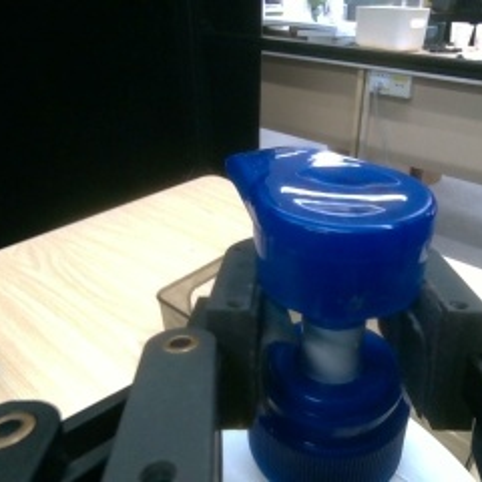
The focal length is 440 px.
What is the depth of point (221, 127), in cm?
164.4
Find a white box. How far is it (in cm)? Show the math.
Position in the image: (388, 25)
Opposite edges: (355, 25), (425, 30)
Size in pixels = sqrt((425 - 355)^2 + (30 - 25)^2) = 70 px
Physical size ≈ 27.3 cm
Depth = focal length * physical size / size in pixels = 440 * 27.3 / 70 = 171.6 cm
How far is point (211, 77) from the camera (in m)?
1.567
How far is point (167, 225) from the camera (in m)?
0.637
